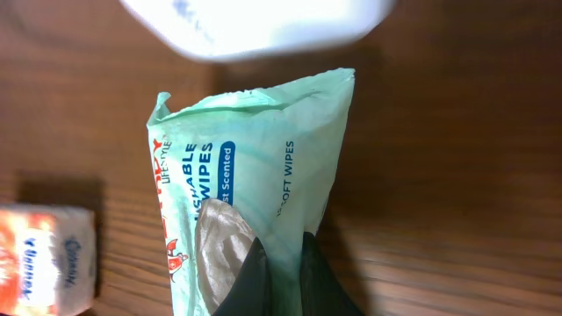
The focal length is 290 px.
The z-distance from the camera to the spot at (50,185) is 17.1 centimetres.
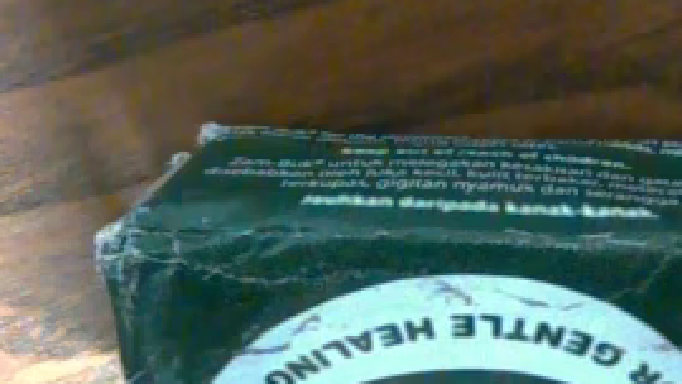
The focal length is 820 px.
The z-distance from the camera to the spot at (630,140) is 8.4 centimetres.
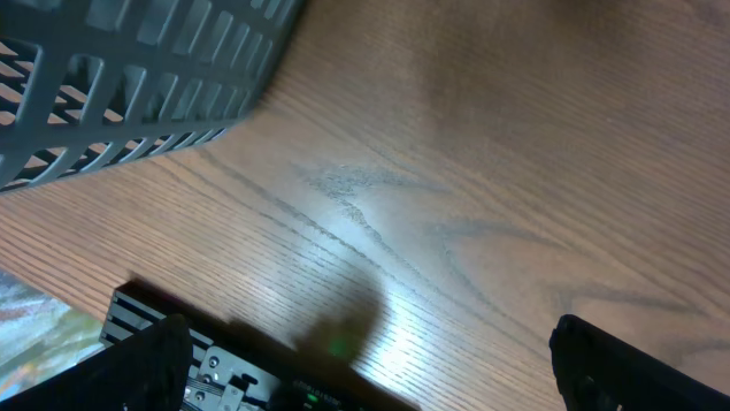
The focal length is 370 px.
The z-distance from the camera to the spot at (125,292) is 33.8 centimetres.
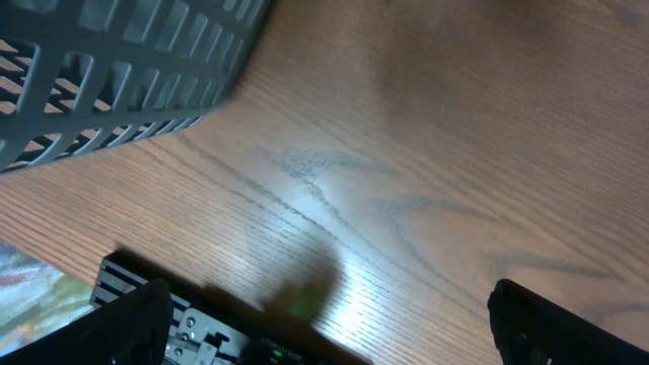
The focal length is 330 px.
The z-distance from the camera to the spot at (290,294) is 33.8 centimetres.
